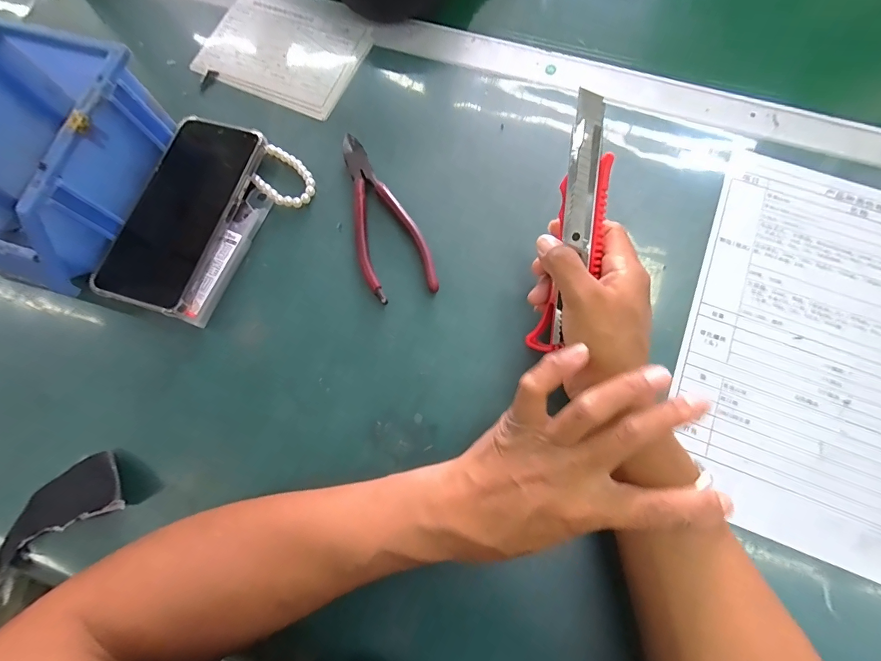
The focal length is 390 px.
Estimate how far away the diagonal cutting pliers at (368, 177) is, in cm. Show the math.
Edges: (346, 134), (387, 301)
Real size parallel to the image plane ≈ 14.2 cm
Apparent size = √((387 - 346)² + (301 - 134)²) = 172 px
Depth = focal length · real size / apparent size = 390 · 14.2 / 172 = 32.2 cm
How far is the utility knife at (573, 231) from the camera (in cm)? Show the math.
Edges: (602, 96), (546, 352)
Real size parallel to the image plane ≈ 17.4 cm
Apparent size = √((602 - 546)² + (352 - 96)²) = 262 px
Depth = focal length · real size / apparent size = 390 · 17.4 / 262 = 25.9 cm
